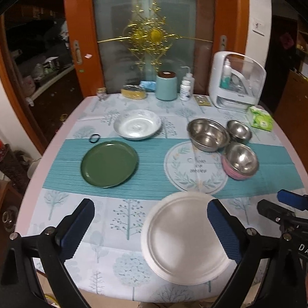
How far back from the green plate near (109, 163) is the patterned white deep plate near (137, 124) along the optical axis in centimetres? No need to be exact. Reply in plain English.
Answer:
My estimate is 13 centimetres.
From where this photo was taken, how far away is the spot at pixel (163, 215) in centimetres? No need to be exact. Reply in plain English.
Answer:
32 centimetres, roughly.
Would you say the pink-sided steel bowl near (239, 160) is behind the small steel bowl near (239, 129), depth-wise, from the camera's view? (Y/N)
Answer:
N
